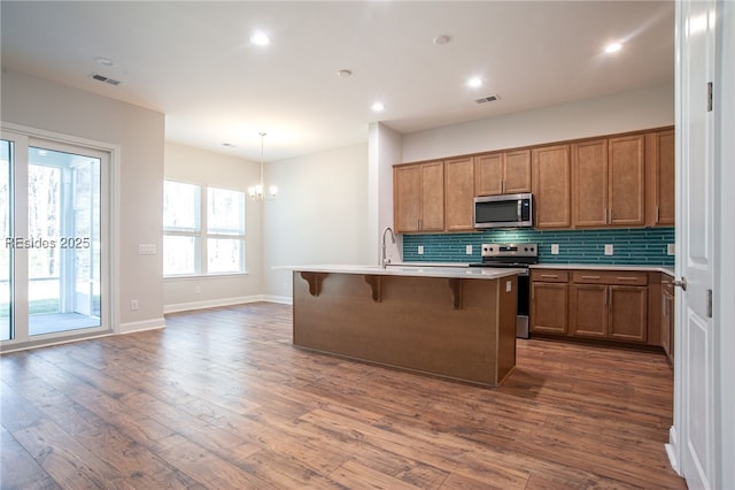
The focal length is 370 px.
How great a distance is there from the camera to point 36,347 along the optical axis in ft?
13.8

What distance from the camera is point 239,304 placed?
759 cm

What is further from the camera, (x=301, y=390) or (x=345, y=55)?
(x=345, y=55)

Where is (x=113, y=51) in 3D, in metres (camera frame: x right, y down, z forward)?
(-2.48, -1.89, 3.61)

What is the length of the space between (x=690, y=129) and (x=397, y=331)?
8.22ft

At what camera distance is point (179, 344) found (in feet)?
14.2

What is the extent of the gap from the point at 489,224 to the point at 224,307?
5.08 m

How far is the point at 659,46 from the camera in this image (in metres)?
3.53

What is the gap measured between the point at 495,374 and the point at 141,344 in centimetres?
390

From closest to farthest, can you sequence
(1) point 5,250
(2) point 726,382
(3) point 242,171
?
(2) point 726,382 < (1) point 5,250 < (3) point 242,171

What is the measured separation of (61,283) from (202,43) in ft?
11.5

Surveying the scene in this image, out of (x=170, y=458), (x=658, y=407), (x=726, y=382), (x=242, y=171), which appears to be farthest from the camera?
(x=242, y=171)

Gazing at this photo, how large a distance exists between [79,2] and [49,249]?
294 centimetres

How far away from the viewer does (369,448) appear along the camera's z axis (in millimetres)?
2035

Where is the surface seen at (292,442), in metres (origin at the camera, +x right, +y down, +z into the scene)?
(-0.43, 1.12, 2.10)

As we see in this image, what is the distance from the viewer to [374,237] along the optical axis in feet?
18.5

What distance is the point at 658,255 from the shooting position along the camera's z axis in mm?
4387

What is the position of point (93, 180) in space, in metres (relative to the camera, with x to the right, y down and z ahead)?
(-3.58, -0.85, 4.85)

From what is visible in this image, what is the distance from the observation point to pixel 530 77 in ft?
13.7

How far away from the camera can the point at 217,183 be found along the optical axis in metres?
7.38

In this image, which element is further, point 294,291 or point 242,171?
point 242,171

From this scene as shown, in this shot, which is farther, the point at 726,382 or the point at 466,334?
the point at 466,334

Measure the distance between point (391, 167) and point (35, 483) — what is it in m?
5.23
